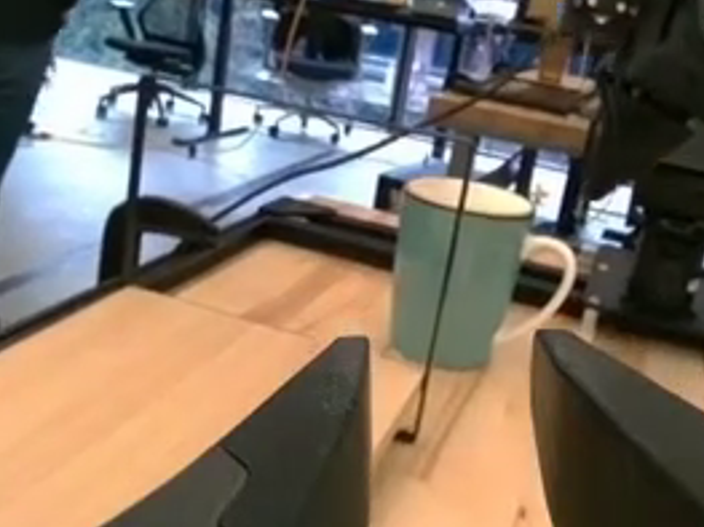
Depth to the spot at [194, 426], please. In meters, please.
0.43

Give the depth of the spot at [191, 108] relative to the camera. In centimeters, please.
443

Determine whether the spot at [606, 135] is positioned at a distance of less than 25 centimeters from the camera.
no

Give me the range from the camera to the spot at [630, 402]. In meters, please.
0.08

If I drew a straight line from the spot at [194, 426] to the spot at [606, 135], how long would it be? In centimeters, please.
33

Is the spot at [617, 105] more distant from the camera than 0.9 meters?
no

